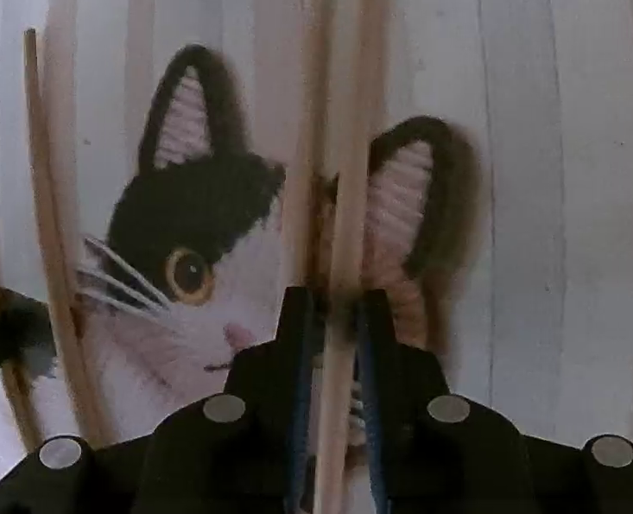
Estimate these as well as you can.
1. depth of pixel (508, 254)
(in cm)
12.0 cm.
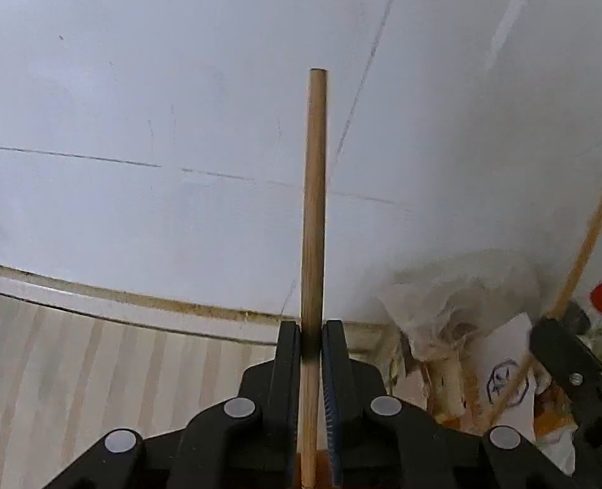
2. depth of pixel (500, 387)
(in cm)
28.5 cm.
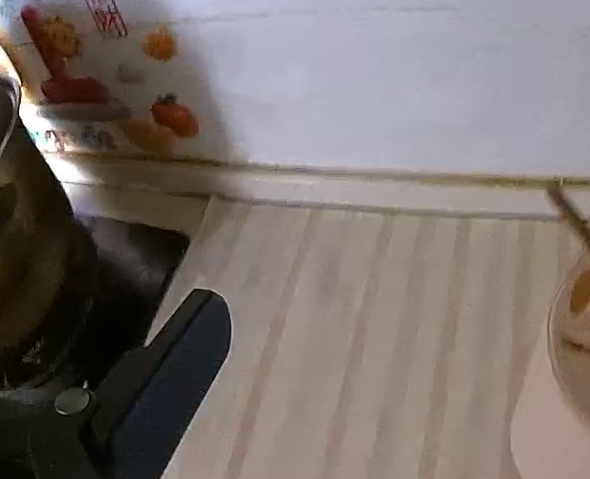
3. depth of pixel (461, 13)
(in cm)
32.7 cm.
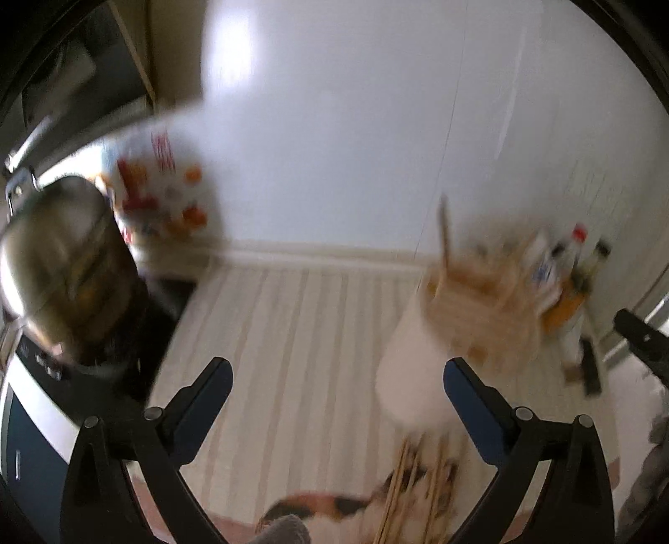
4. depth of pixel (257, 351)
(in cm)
39.5 cm.
